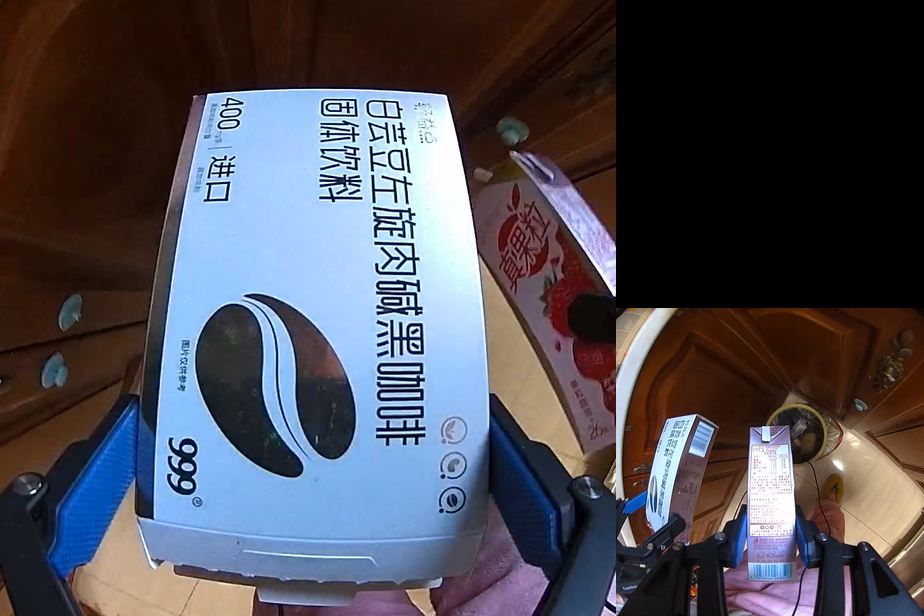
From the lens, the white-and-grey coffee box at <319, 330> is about one hundred seven millimetres away.
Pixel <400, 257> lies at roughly one hundred thirteen millimetres from the camera.
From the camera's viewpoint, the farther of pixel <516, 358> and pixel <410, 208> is pixel <516, 358>.
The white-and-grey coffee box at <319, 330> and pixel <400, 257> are thirty-one millimetres apart.
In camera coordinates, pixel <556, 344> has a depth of one hundred sixty-eight millimetres.
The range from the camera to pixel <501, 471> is eighty-nine millimetres.
